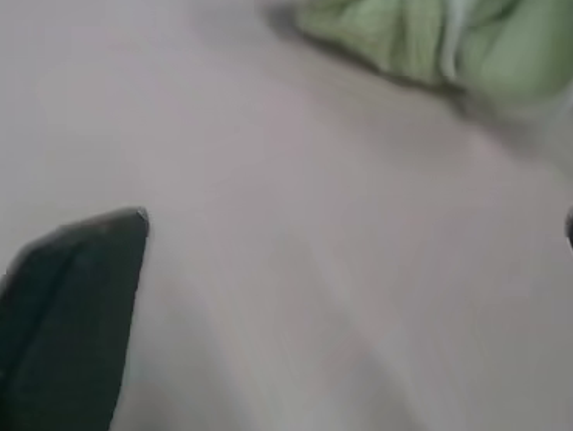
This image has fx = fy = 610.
Could you tell me how far apart the spot at (104, 282) and the spot at (550, 157) really are? I need it in centimeters. Leave out the unit.
=> 27.0
Could you tell me how far apart the spot at (500, 155) and the spot at (415, 6) really are? I need it in centimeters. Leave out the unit.
=> 8.5
Could you tell me how far apart the spot at (343, 318) and the spot at (470, 5) really are? I need it in centimeters. Leave out the unit.
=> 17.6
distance from camera to the spot at (271, 366)? I need it in centimeters. Leave out the unit.
=> 18.3
Which sits closer to the camera, the spot at (343, 318) or the spot at (415, 6), in this frame?
=> spot at (343, 318)
Tell me which of the spot at (104, 282) and the spot at (500, 155) is more distant from the lens.
=> spot at (500, 155)
Work out how far the spot at (470, 5) is from the camera's viewpoint. I need it in centimeters. Leave out the unit.
=> 28.8
Camera-to-spot at (550, 157) range? I need it in centimeters. Leave out the unit.
=> 29.8
